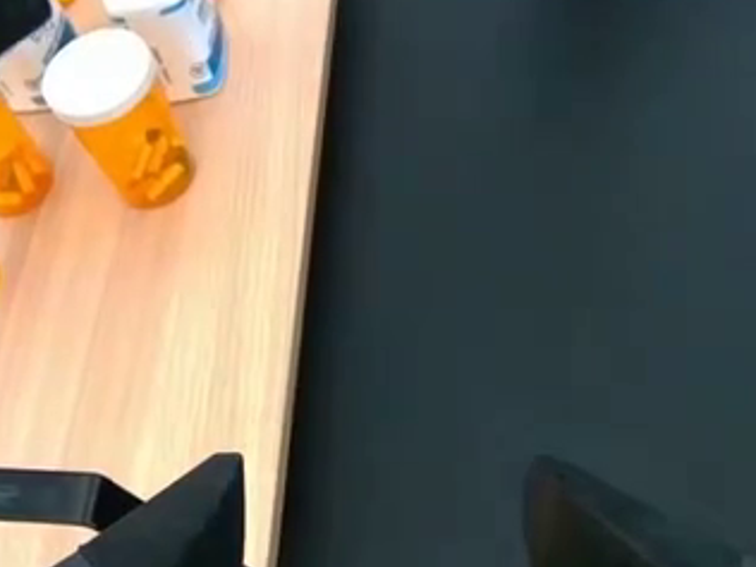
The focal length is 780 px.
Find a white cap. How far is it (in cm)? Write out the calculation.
Position in the image: (99, 72)
Endpoints: (57, 117), (138, 36)
Size in pixels = √((138 - 57)² + (117 - 36)²) = 115 px
True size ≈ 4.6 cm
Distance = focal length × true size / size in pixels = 780 × 4.6 / 115 = 31.2 cm
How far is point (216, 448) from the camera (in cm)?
29.5
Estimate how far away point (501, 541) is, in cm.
30.5
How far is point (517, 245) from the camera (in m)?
0.357
